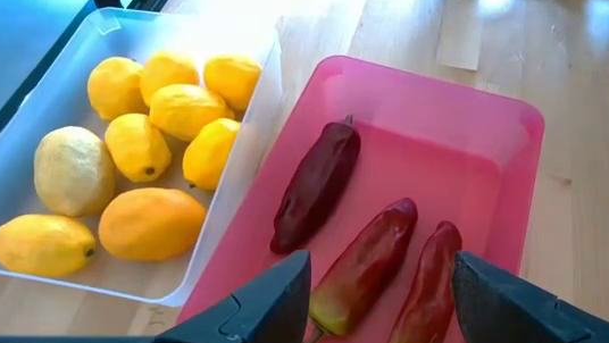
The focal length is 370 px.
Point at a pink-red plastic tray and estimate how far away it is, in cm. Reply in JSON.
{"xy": [452, 136], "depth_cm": 33.0}
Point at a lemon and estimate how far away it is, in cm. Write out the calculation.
Pixel: (114, 80)
Opposite edges: (87, 90), (138, 86)
Size in the image = √((138 - 87)² + (90 - 86)²) = 51 px
True size ≈ 4.5 cm
Distance from the camera = focal length · true size / size in the image = 370 · 4.5 / 51 = 32.6 cm
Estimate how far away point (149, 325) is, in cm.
28.0
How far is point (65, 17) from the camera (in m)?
0.428
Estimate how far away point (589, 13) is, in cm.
41.9
